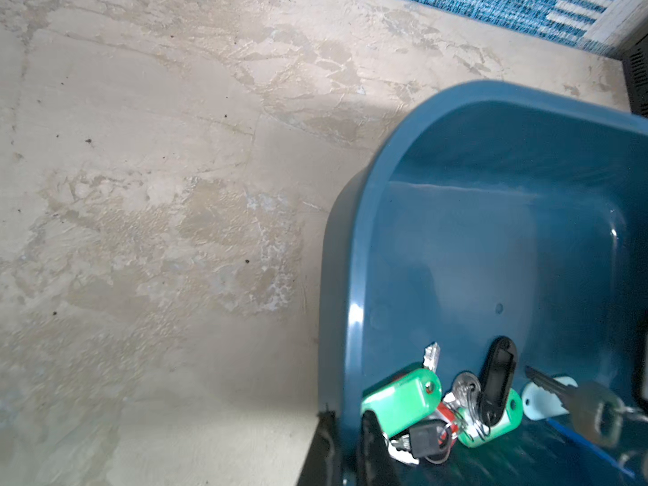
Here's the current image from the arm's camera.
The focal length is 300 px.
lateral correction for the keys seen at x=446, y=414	right
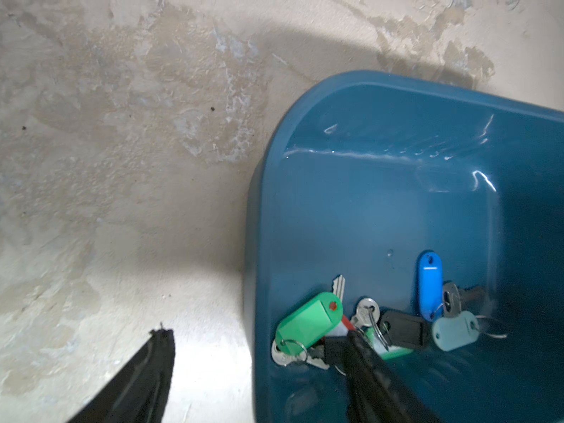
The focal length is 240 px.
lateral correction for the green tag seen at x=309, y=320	right
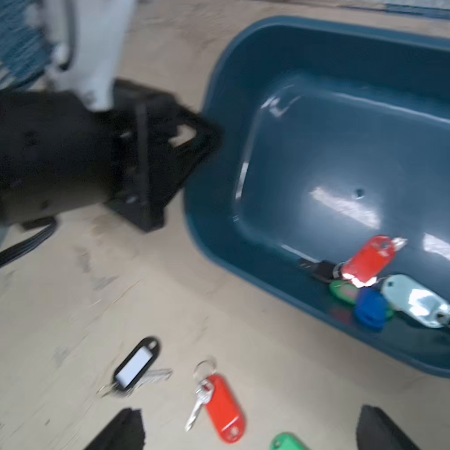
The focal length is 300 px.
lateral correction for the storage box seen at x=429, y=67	right
